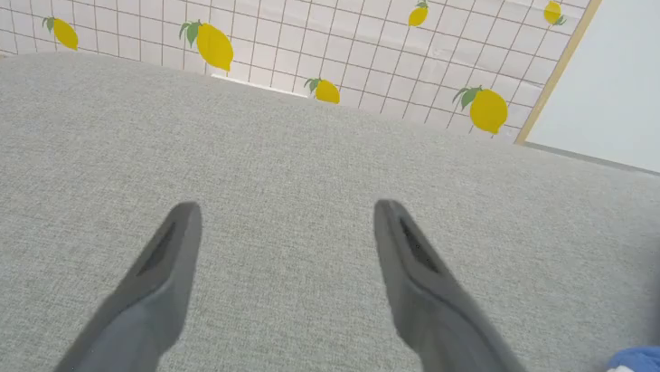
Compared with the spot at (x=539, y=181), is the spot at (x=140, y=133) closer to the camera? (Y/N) Y
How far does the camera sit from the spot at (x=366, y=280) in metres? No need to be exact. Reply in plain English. Maybe 0.24 meters.
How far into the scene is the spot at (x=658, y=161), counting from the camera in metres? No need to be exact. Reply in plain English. About 1.20 meters.
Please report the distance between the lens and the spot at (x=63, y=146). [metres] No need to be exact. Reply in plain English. Depth: 0.27 meters.
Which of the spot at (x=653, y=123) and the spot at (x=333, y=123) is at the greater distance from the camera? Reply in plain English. The spot at (x=653, y=123) is the farther one.
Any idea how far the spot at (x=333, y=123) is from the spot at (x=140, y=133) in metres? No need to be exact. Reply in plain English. Best guess: 0.17 meters.
